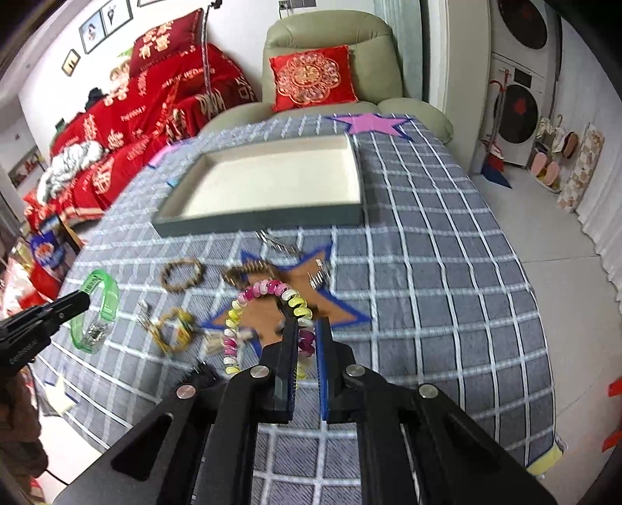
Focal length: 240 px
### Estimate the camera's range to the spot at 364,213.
around 0.289 m

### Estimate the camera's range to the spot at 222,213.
around 0.273 m

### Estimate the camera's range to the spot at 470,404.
around 0.141 m

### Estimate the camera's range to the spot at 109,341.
around 0.219 m

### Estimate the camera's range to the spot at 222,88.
around 1.089 m

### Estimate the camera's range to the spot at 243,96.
around 1.327 m

